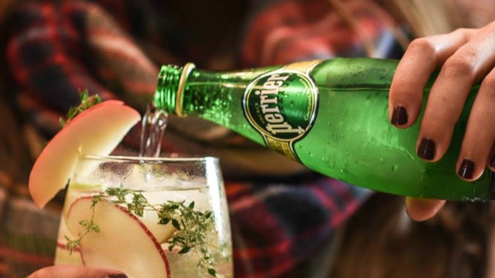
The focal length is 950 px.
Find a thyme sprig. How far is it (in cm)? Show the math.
Position in the image: (167, 214)
Endpoints: (92, 198), (215, 247)
Size in pixels = √((215 − 92)² + (247 − 198)²) = 132 px
Actual size ≈ 6.9 cm
Depth = focal length × actual size ÷ size in pixels = 950 × 6.9 ÷ 132 = 49.7 cm
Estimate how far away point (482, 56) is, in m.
0.49
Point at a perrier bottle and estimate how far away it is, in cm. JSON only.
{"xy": [325, 123], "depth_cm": 55.2}
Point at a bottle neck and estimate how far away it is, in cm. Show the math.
Position in the image: (171, 88)
Endpoints: (165, 112), (178, 66)
Size in pixels = √((178 − 165)² + (112 − 66)²) = 48 px
Actual size ≈ 2.8 cm
Depth = focal length × actual size ÷ size in pixels = 950 × 2.8 ÷ 48 = 55.4 cm
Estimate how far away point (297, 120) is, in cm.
53.0
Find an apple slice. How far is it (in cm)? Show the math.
Position in the image: (78, 144)
Endpoints: (29, 191), (128, 106)
Size in pixels = √((128 − 29)² + (191 − 106)²) = 130 px
Actual size ≈ 7.1 cm
Depth = focal length × actual size ÷ size in pixels = 950 × 7.1 ÷ 130 = 51.9 cm
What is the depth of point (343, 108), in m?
0.56
